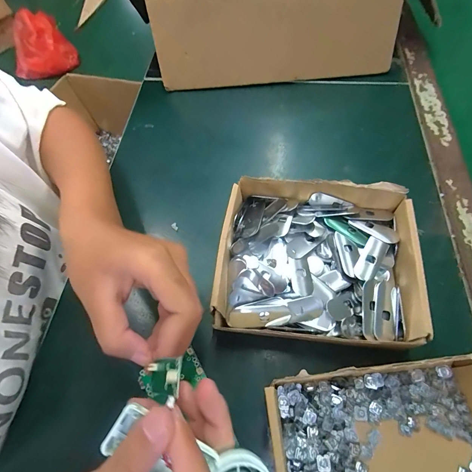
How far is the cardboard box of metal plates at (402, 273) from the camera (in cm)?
26.2
